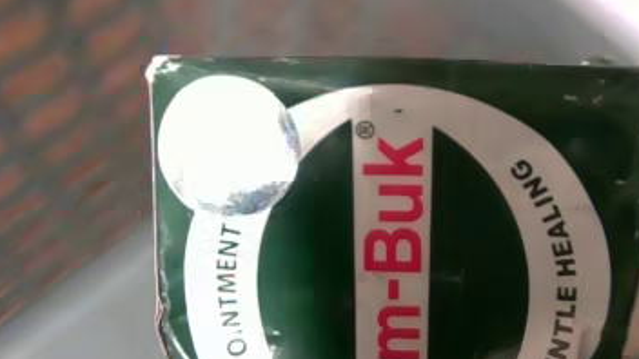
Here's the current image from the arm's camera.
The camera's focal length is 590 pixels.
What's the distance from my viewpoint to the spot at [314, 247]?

Roughly 7.7 cm

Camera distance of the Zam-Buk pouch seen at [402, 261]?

Roughly 7.6 cm

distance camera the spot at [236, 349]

Roughly 7.9 cm

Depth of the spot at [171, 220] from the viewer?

Roughly 7.9 cm

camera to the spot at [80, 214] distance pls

Roughly 36.9 cm

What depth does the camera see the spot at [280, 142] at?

Roughly 7.7 cm

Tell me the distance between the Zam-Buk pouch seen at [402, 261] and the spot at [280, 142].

Roughly 2.2 cm

